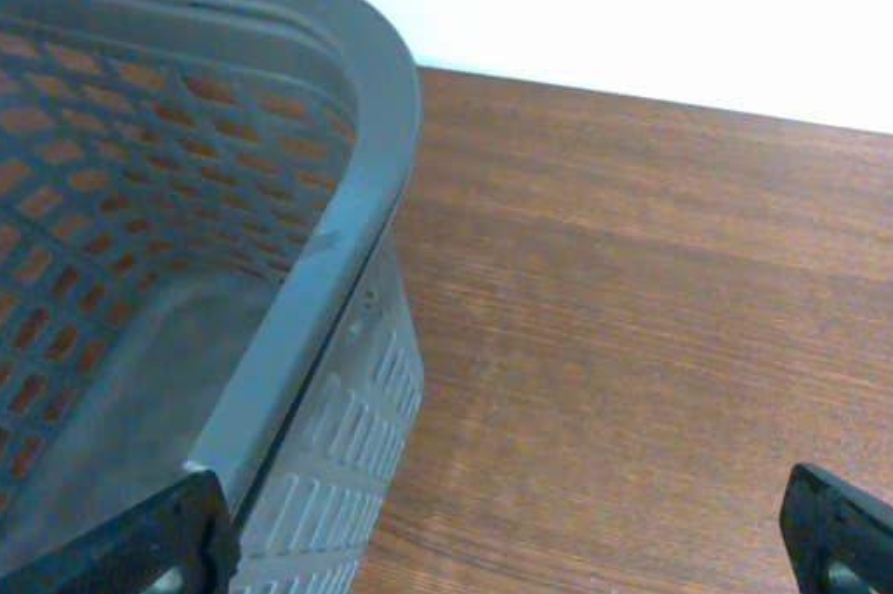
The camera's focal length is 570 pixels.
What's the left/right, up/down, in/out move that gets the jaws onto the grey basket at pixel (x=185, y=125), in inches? 6.2 inches to the left, then 1.1 inches up, then 8.4 inches forward
